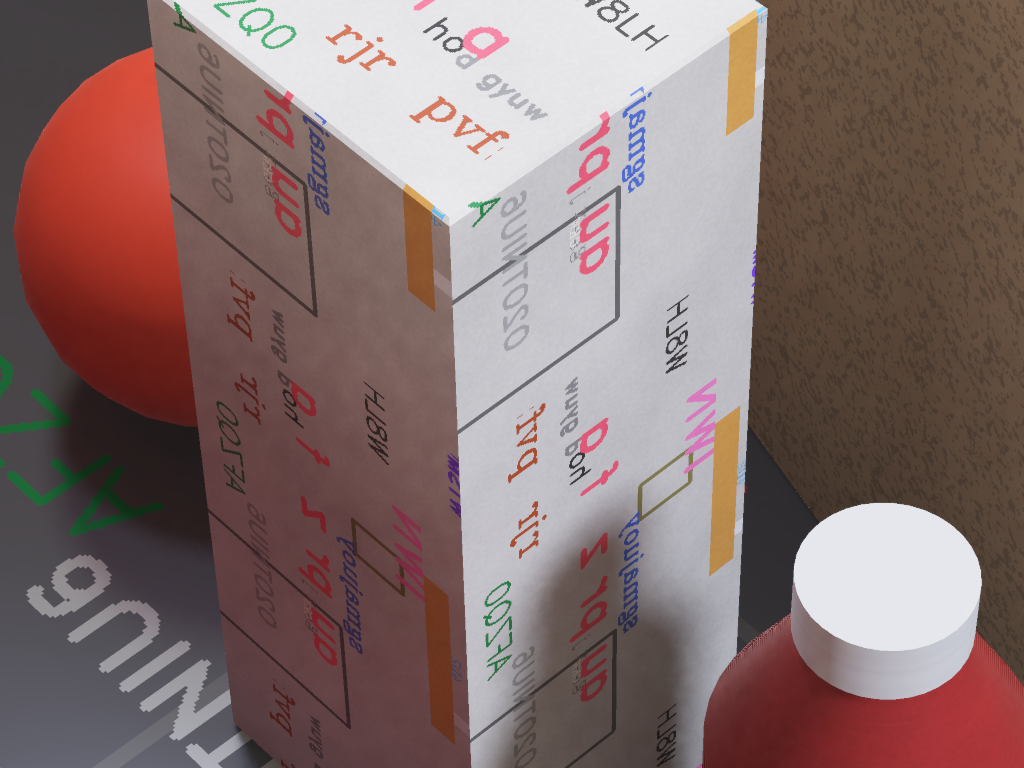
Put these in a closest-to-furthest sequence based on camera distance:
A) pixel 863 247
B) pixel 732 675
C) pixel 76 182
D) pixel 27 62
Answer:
pixel 732 675, pixel 863 247, pixel 76 182, pixel 27 62

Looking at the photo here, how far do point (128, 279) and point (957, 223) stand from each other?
0.18 metres

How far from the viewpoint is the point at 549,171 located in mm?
601

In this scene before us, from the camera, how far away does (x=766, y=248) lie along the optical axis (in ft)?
2.56

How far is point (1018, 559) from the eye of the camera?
72.2 centimetres

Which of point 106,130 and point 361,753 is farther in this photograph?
point 106,130

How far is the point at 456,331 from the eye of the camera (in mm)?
609

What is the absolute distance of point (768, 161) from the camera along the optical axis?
76.3 centimetres

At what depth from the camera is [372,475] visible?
0.66m

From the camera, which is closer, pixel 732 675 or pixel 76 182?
pixel 732 675

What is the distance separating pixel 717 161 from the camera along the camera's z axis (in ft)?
2.09

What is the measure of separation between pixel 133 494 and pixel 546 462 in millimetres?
188

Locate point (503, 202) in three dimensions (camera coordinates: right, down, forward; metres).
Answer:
(-0.001, -0.028, 0.597)

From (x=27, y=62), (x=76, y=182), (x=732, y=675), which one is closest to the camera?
(x=732, y=675)

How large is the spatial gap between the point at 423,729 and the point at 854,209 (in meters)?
0.13

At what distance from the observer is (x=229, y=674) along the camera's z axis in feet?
2.52

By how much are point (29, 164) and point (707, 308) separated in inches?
7.85

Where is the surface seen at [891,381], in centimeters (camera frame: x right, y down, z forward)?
(7.3, 0.0, 74.7)

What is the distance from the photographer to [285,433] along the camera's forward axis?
2.234 ft

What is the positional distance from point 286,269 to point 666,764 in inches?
6.42

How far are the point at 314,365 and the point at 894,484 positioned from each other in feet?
0.51

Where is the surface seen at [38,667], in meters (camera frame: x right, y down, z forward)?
(-0.097, 0.058, 0.791)

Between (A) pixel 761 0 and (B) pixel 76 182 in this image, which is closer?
(A) pixel 761 0
